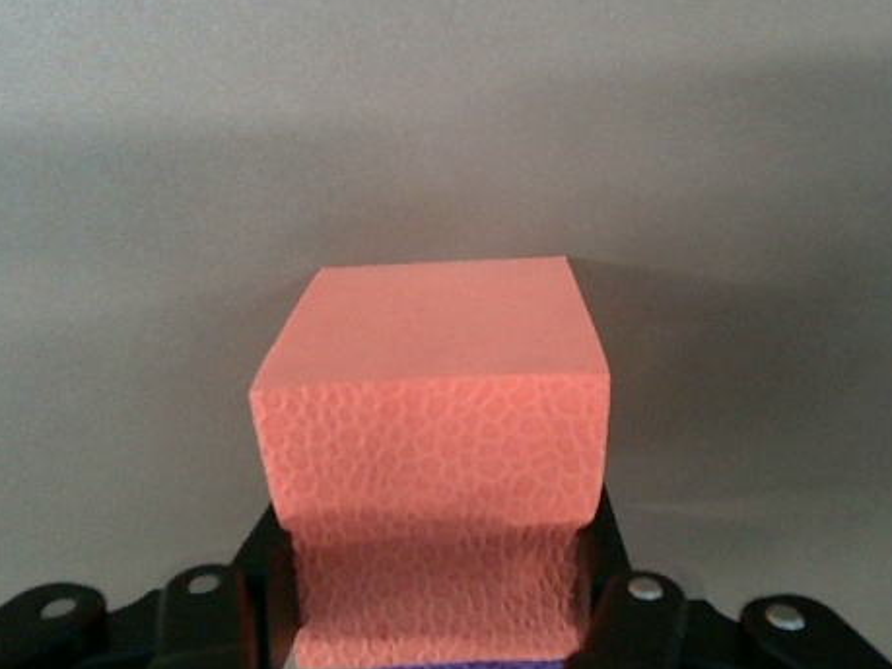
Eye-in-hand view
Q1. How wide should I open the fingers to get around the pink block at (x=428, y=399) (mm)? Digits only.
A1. 55

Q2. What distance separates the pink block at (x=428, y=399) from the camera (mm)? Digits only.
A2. 119

